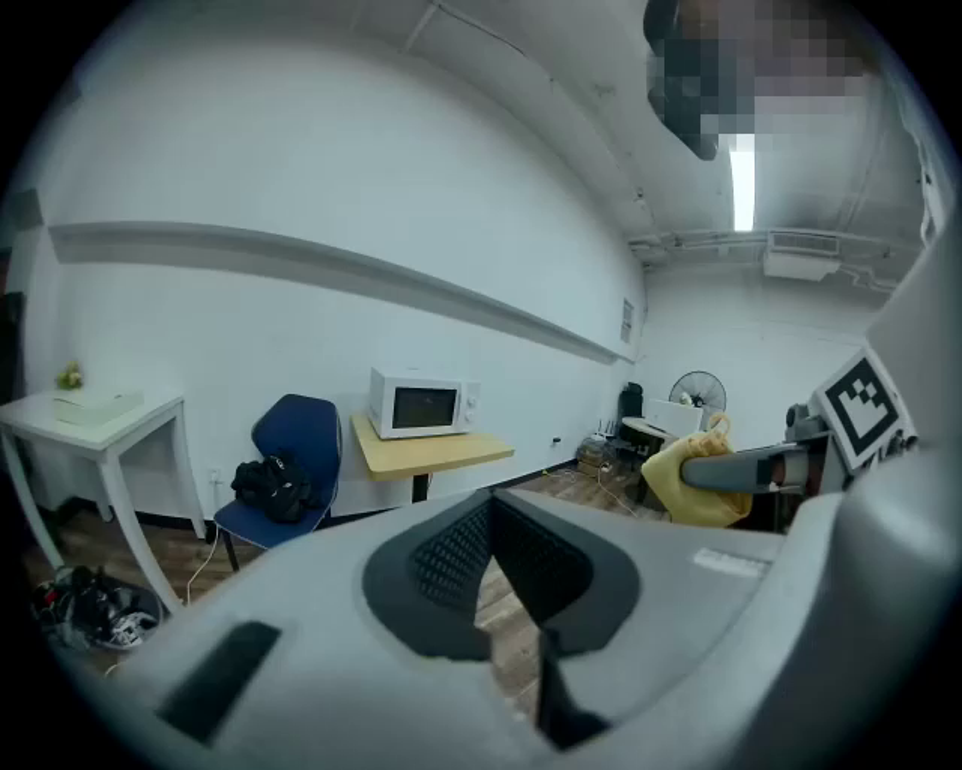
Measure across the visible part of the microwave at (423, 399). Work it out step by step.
Physical span ≈ 24.8 cm
Endpoints: (422, 435), (424, 376)
Span in the image = √((424 − 422)² + (435 − 376)²) = 59 px
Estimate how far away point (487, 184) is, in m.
1.15
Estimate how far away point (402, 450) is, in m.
0.78
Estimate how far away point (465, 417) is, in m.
1.03
